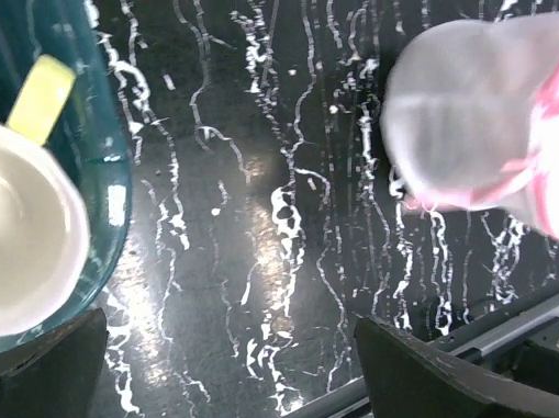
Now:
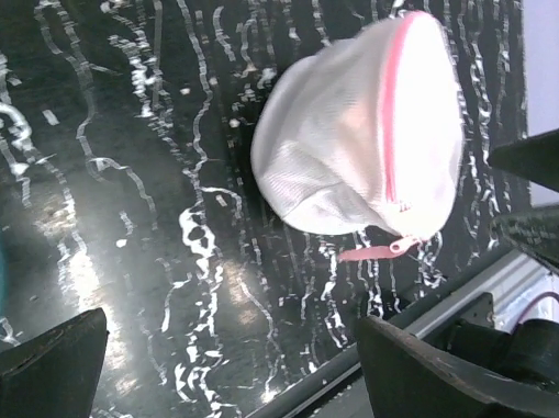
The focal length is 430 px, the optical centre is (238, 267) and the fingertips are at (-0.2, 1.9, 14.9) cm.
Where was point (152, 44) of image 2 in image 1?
[267, 23]
